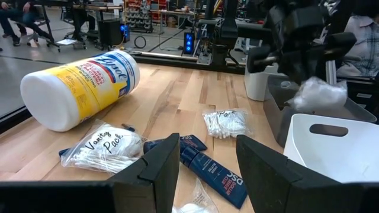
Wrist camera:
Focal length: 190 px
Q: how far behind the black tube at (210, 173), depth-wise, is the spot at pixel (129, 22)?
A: Looks like 345.8 cm.
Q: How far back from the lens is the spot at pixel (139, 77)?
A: About 46.3 cm from the camera.
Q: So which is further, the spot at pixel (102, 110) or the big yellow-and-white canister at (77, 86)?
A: Farther: the spot at pixel (102, 110)
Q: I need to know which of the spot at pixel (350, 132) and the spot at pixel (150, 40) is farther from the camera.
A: The spot at pixel (150, 40) is deeper.
